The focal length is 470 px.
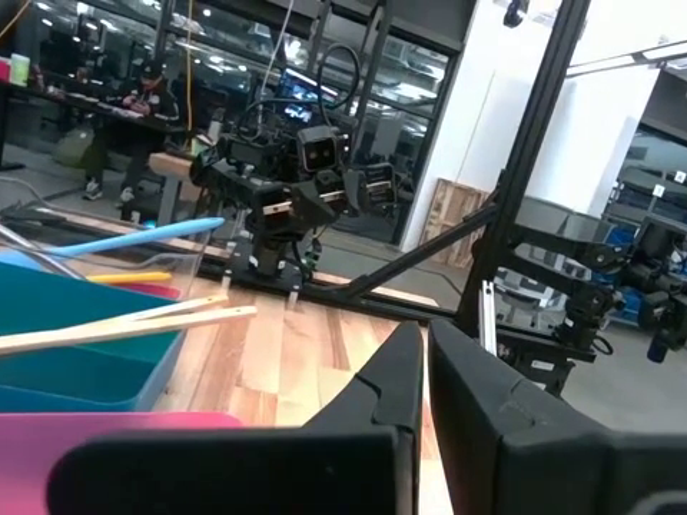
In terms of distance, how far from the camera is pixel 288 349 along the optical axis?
59.1 cm

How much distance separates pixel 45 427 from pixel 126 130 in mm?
4121

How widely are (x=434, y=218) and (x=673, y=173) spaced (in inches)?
98.55

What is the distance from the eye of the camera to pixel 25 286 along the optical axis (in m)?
0.456

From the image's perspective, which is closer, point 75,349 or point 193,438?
point 193,438

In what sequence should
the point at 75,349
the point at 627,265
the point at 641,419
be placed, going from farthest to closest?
the point at 641,419 → the point at 627,265 → the point at 75,349

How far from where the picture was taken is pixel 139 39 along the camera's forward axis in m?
3.933

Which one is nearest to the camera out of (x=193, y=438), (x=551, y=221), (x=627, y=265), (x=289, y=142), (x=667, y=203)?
(x=193, y=438)

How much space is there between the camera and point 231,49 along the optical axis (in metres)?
4.162

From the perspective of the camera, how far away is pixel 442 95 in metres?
4.720

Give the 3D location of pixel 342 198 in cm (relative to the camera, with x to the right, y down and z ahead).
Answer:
(0.1, -7.8, 61.4)

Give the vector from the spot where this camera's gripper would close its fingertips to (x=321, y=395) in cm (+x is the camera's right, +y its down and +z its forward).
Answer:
(-4.3, 12.9, 39.6)

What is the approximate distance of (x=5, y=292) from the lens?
1.494 ft

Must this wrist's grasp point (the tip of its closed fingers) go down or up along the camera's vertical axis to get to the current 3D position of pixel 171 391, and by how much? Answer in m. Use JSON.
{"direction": "down", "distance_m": 0.105}

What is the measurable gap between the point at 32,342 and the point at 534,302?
3.317 m

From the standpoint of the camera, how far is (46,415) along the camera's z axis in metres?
0.280

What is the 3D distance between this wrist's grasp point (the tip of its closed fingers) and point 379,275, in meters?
0.687

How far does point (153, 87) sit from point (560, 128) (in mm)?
3648

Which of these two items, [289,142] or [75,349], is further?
[289,142]

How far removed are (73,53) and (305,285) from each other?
13.071 feet

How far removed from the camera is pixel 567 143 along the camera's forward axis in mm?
4337

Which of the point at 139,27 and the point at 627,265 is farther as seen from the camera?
the point at 139,27

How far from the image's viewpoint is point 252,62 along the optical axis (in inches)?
164.85

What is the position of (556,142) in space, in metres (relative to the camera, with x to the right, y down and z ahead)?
(2.088, -1.131, 4.367)

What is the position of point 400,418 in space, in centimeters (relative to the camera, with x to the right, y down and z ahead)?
(0.8, 2.1, 6.1)

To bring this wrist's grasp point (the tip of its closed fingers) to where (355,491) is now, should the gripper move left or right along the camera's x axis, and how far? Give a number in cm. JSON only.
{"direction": "left", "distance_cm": 1.9}

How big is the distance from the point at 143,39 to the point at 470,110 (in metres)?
3.050
